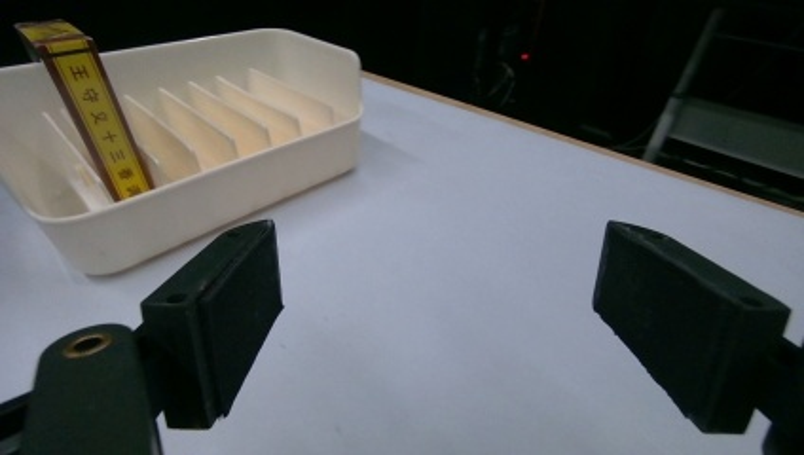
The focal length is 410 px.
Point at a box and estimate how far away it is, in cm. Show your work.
Position in the image: (90, 118)
Endpoints: (71, 113), (112, 90)
Span in the image = sqrt((112 - 71)^2 + (113 - 90)^2) = 47 px
Actual span: about 2.3 cm
Distance from the camera = focal length * actual span / span in the image = 410 * 2.3 / 47 = 20.1 cm
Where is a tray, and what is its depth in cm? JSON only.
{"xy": [219, 203], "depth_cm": 26.9}
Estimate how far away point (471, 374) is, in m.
0.21
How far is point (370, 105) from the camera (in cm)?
47.4
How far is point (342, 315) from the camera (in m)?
0.23
